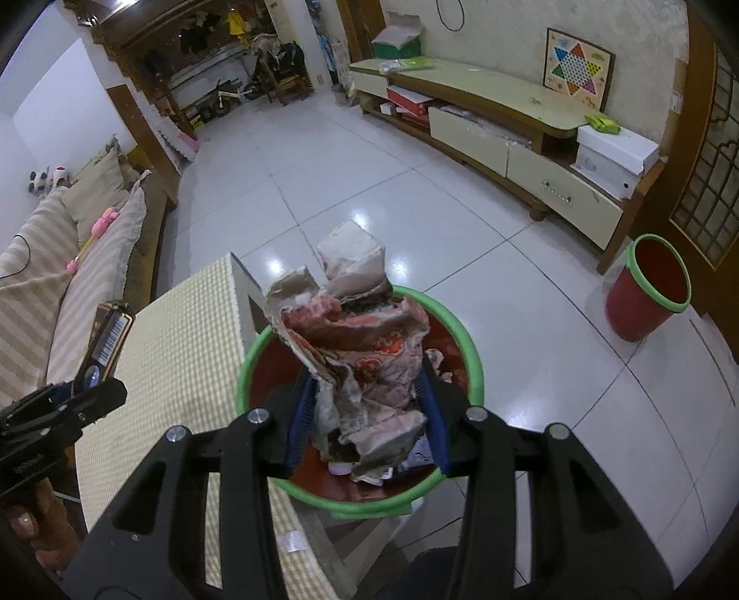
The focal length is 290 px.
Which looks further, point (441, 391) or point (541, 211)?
point (541, 211)

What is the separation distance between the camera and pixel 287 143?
1.75m

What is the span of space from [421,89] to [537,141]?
645 mm

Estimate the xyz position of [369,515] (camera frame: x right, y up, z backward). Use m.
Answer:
(0.001, -0.194, -0.188)

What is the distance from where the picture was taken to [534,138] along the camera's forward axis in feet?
2.31

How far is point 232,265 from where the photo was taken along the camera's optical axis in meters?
0.43

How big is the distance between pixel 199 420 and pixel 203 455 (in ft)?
0.99

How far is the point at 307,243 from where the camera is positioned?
3.522ft

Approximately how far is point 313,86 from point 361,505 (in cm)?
327.7

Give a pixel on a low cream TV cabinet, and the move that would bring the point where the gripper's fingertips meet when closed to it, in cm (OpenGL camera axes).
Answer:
(507,106), offset (45.0, 62.8, -56.6)

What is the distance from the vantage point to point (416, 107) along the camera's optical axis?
1.11m

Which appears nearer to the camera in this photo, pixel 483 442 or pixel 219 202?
pixel 483 442

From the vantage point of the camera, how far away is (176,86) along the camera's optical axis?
8.630ft

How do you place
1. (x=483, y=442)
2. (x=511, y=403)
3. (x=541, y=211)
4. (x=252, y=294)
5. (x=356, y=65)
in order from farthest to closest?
(x=356, y=65)
(x=541, y=211)
(x=511, y=403)
(x=252, y=294)
(x=483, y=442)

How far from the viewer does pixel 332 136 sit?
5.326 ft

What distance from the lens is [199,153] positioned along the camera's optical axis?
7.603ft

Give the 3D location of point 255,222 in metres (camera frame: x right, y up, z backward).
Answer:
(-0.534, 0.321, -1.253)

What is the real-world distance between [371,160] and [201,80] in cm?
381.5
